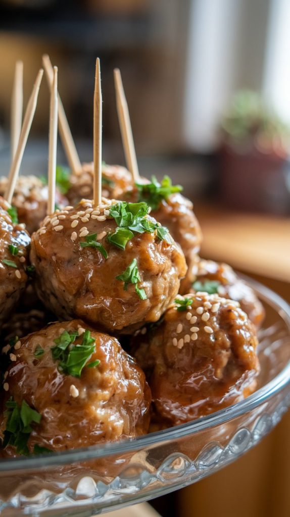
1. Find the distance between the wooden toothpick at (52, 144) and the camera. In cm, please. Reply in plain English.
In camera coordinates, the wooden toothpick at (52, 144) has a depth of 26.1cm.
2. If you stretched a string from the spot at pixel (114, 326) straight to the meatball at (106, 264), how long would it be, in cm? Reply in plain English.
In the real scene, the spot at pixel (114, 326) and the meatball at (106, 264) are separated by 1.8cm, point to point.
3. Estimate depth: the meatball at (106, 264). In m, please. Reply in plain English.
From where the picture was taken, the meatball at (106, 264) is about 0.235m away.
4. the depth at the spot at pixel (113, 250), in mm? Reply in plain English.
The distance from the camera to the spot at pixel (113, 250) is 236mm.
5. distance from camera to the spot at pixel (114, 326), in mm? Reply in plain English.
The distance from the camera to the spot at pixel (114, 326) is 241mm.
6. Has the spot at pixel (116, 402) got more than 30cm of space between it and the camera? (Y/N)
N
